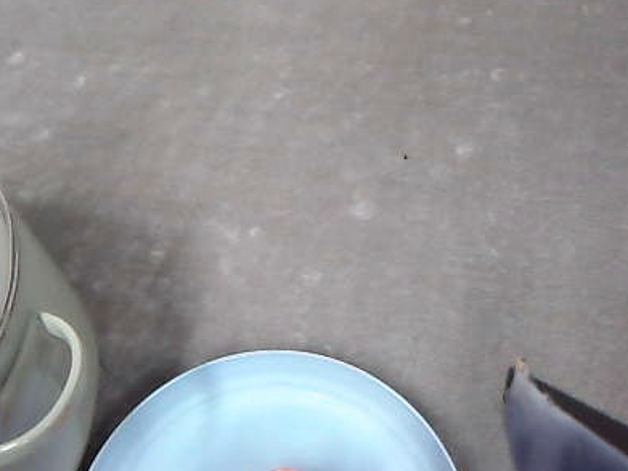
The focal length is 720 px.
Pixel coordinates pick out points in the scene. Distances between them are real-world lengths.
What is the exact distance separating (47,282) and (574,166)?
0.35 m

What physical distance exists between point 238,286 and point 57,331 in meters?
0.16

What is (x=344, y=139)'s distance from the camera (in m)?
0.55

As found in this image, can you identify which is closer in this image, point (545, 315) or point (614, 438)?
point (614, 438)

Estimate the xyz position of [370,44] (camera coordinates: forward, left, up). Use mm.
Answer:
(612, -46, 159)

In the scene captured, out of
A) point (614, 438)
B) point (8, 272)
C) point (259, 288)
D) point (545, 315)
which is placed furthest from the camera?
point (259, 288)

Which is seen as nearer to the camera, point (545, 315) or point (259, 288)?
point (545, 315)

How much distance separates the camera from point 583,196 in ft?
1.61

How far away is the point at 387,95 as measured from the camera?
0.57 m

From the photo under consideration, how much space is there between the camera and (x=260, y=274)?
18.82 inches

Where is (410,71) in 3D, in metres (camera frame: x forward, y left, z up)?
(0.586, -0.076, 0.130)

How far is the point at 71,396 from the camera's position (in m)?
0.30

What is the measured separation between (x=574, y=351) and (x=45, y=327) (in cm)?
28.9

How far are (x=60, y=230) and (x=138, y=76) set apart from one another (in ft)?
0.56

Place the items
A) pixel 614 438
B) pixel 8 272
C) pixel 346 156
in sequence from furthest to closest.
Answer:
pixel 346 156, pixel 8 272, pixel 614 438

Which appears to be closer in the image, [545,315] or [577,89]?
[545,315]

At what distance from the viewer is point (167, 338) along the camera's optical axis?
453mm

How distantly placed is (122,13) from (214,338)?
1.234ft

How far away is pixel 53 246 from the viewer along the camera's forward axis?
509 millimetres

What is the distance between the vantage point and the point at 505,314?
44.3 cm

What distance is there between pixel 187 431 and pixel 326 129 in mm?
257

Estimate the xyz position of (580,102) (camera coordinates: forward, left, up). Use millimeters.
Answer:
(545, -192, 96)

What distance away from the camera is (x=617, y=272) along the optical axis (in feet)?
1.49
